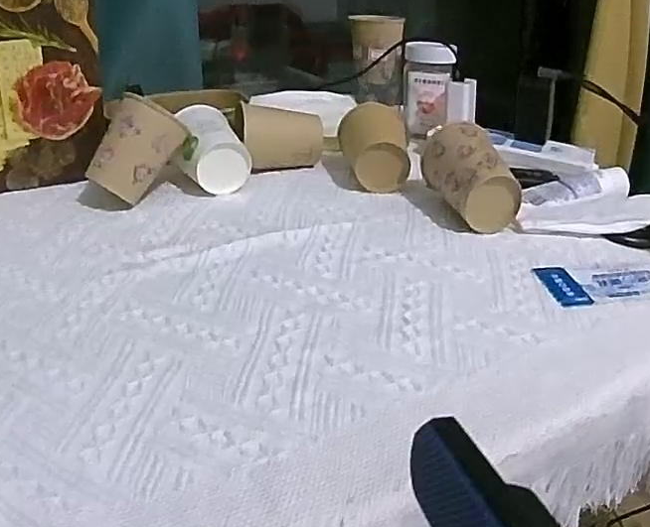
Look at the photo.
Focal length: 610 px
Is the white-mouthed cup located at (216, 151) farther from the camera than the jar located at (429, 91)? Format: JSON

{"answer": false}

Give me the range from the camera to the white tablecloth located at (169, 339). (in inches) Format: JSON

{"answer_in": 13.9}

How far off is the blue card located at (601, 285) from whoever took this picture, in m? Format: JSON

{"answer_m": 0.430}

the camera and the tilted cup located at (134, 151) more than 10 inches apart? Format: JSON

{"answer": true}

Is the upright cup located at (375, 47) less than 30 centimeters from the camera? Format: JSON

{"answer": false}

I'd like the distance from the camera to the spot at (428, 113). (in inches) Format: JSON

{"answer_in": 28.8}

